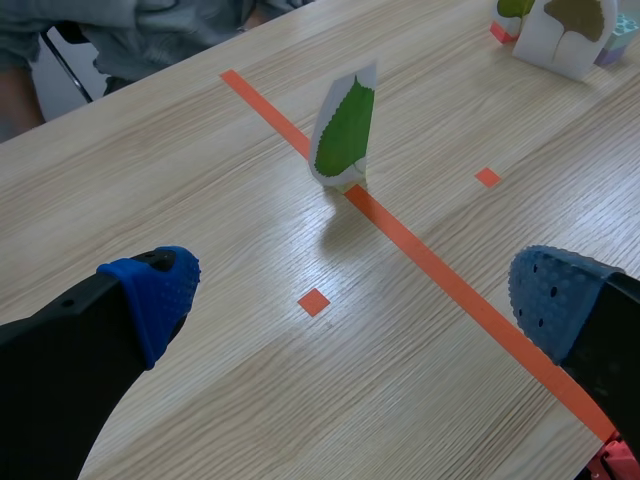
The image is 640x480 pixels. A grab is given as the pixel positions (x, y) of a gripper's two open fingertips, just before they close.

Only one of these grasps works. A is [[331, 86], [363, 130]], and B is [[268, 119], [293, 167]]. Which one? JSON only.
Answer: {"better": "A", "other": "misses"}

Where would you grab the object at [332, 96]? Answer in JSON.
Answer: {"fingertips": [[308, 118], [383, 90]]}

